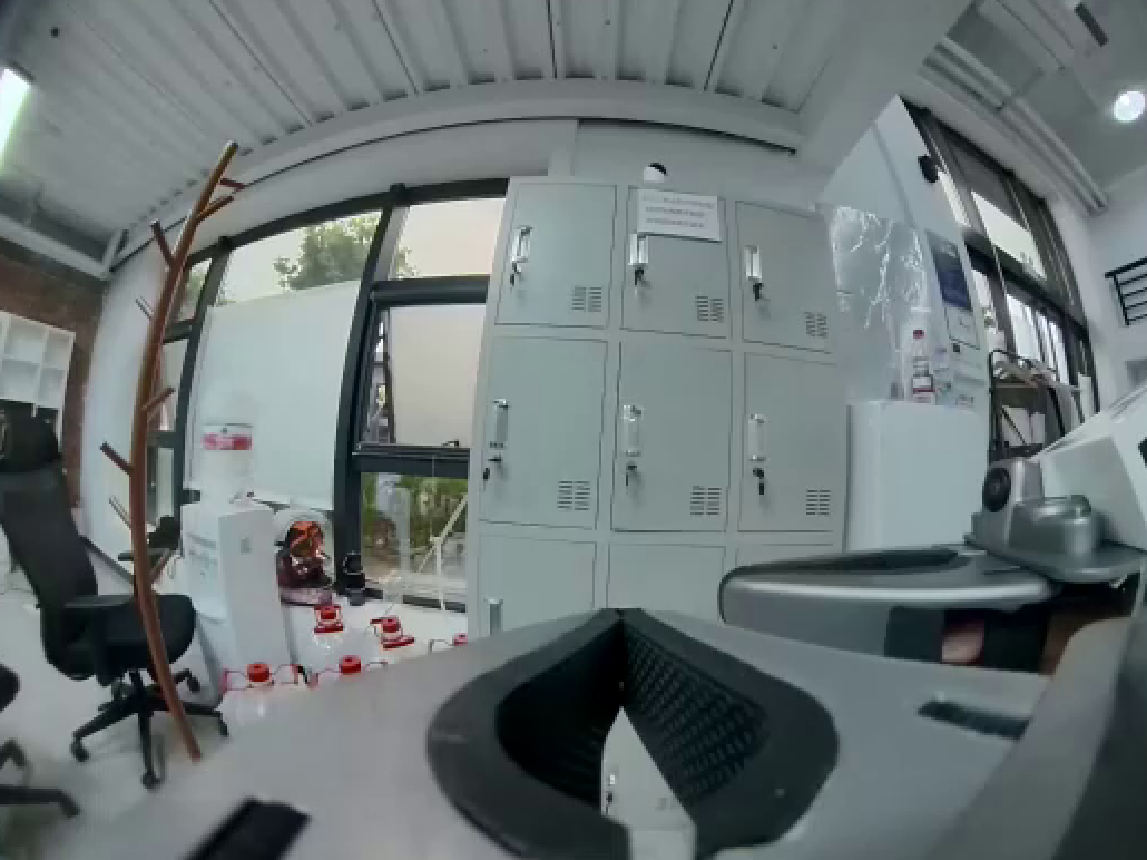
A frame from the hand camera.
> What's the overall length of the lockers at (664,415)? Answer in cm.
43.4 centimeters
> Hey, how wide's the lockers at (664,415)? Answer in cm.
25.8 centimeters
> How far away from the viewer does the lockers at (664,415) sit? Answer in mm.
733 millimeters
